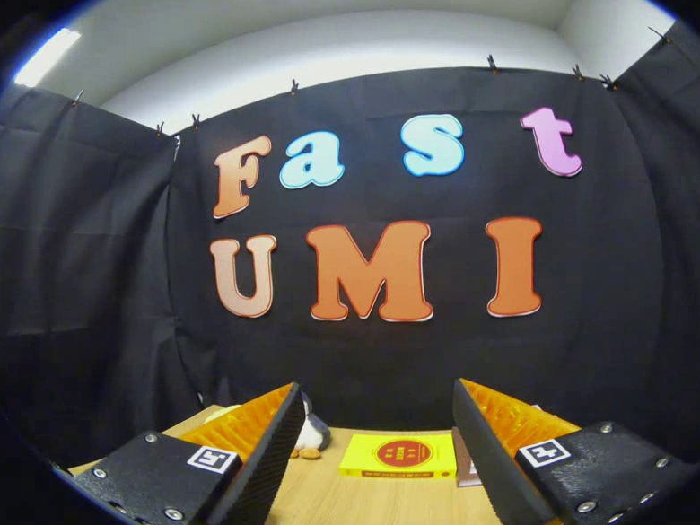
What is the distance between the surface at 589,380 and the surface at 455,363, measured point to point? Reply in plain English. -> 45.0 centimeters
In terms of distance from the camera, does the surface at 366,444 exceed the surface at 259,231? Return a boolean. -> False
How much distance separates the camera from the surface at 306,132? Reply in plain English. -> About 96.3 centimeters.
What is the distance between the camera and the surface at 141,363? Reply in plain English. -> 88.9 centimeters from the camera.
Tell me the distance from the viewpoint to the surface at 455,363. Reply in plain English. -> Approximately 74.1 centimeters.
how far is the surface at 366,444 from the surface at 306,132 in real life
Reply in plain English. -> Close to 112.7 centimeters.
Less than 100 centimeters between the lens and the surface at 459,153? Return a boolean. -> True
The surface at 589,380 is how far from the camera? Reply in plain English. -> It's roughly 59.4 centimeters from the lens.
